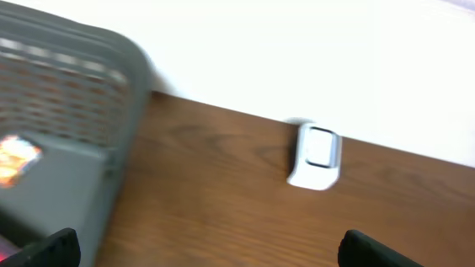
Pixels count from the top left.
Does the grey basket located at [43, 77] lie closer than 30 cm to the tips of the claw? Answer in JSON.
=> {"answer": false}
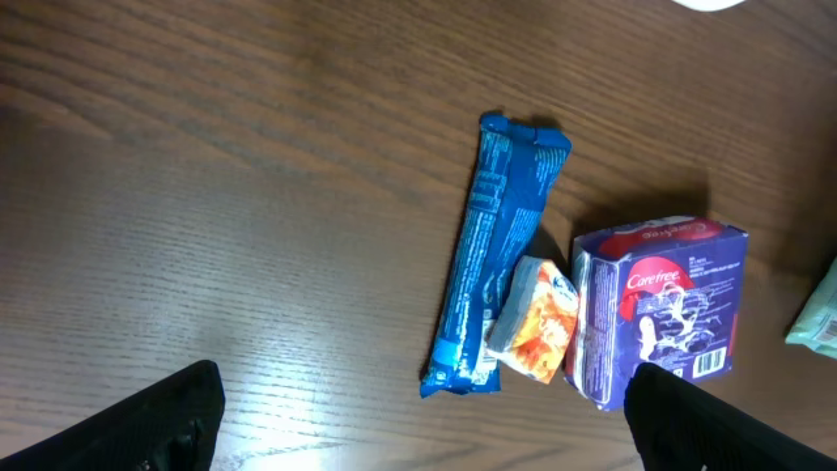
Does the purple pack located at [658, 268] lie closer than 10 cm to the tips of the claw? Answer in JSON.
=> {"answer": false}
